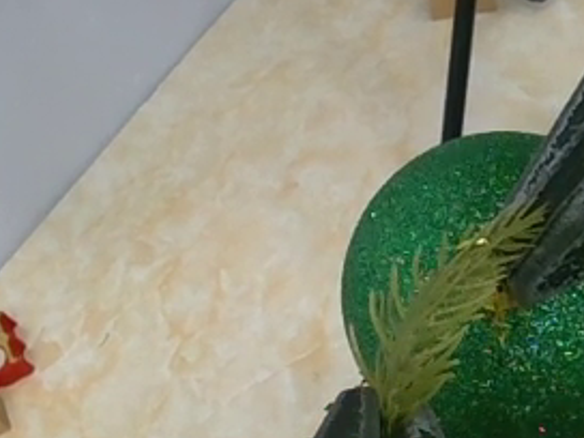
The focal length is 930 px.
Is the surface at (123, 24) in excess of 2 m from the lens? Answer yes or no.
no

Along the viewing direction, how far away is the surface at (239, 22) in meters?
approximately 0.783 m

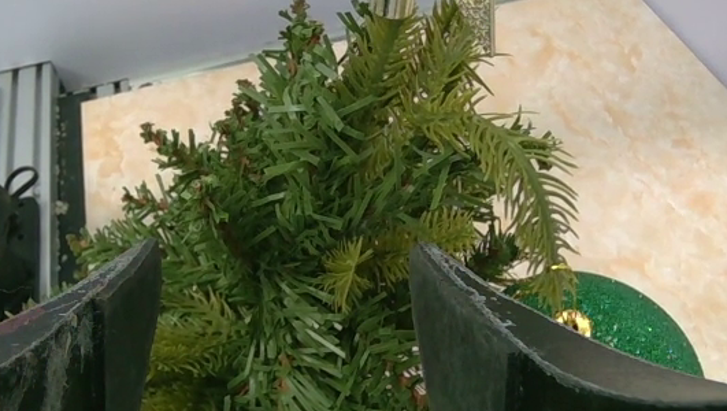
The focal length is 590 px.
Is the surface at (344, 402) in excess of 0.43 m from the lens? Answer yes or no.
no

Along the viewing direction, how far away is the surface at (119, 39) in meters?
approximately 0.703 m

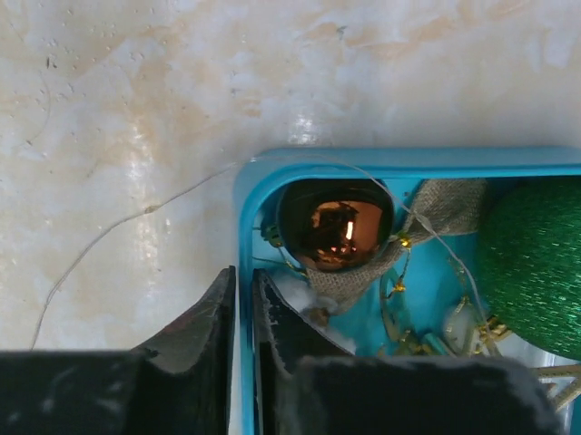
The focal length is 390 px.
Is the surface at (442, 288) in excess of 0.4 m from the lens? Answer yes or no.
no

Along the viewing direction, how far away is the surface at (133, 104) in meters?
approximately 0.161 m

